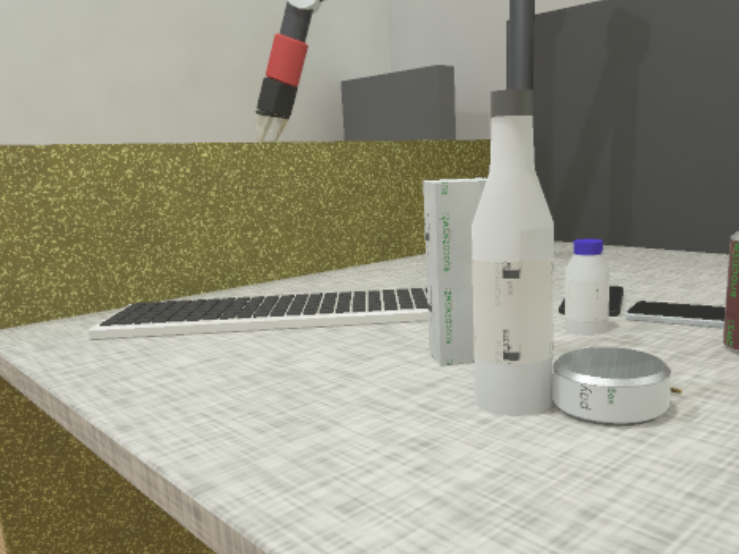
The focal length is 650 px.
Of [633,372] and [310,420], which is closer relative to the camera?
[633,372]

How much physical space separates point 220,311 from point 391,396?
0.343 m

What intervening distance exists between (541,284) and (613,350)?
9.6cm

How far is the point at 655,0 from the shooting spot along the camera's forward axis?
116.1 centimetres

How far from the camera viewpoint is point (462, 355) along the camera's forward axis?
0.597 m

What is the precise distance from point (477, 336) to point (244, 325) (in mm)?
359

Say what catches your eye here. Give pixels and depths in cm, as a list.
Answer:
- can (611, 387): 43.2 cm
- keyboard (263, 314): 77.5 cm
- phone (676, 314): 69.8 cm
- bottle (587, 288): 65.8 cm

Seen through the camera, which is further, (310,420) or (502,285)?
(310,420)

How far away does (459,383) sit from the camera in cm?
54.6

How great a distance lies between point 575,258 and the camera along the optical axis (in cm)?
66.9

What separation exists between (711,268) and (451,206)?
2.090 ft

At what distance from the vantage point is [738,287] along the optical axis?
56.5 cm

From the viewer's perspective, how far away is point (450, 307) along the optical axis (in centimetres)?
58.7

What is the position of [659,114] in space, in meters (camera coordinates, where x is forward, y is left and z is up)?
(1.183, -0.537, 0.299)

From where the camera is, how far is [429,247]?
0.600 meters

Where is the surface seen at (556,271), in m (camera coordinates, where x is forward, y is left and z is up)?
(1.041, -0.305, 0.008)

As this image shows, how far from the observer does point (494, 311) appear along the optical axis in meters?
0.462
